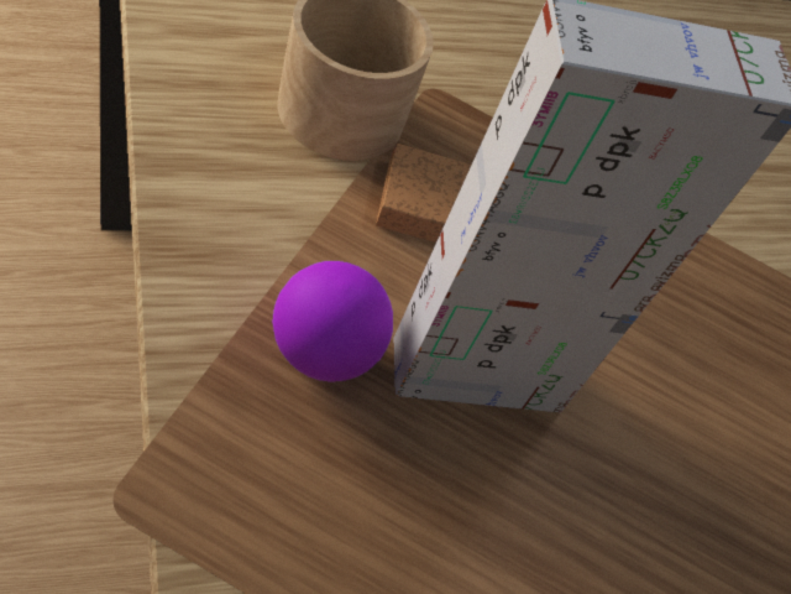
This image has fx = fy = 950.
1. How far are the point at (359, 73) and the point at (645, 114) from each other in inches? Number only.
10.1
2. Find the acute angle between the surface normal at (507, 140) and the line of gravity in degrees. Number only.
90
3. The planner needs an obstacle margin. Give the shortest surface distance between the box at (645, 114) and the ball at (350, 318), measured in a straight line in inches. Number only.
0.4
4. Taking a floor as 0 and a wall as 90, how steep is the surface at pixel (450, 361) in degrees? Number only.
90
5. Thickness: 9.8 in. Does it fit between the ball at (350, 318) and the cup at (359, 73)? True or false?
false
